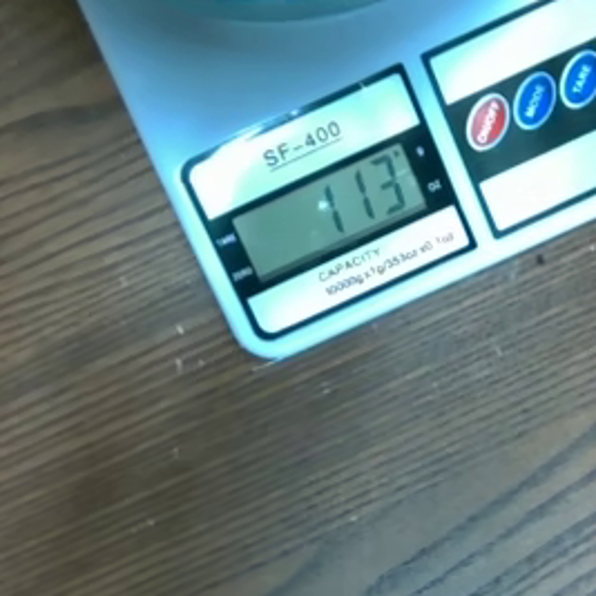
> How far away does the scale located at <385, 141> sit from the point where this was shot (millimetres)? Use a full sentence.
The distance from the camera to the scale located at <385, 141> comes out to 203 mm.
> How broad is the display located at <331, 210> (millimetres)? Tell me briefly.
For the display located at <331, 210>, the width is 19 mm.
> Estimate the actual length of the display located at <331, 210>. Measure in millimetres. Use a full sentence.
The real-world length of the display located at <331, 210> comes to approximately 52 mm.
> the depth at the display located at <331, 210> (millimetres)? Use a full sentence.
Seen from the camera, the display located at <331, 210> lies at a depth of 206 mm.
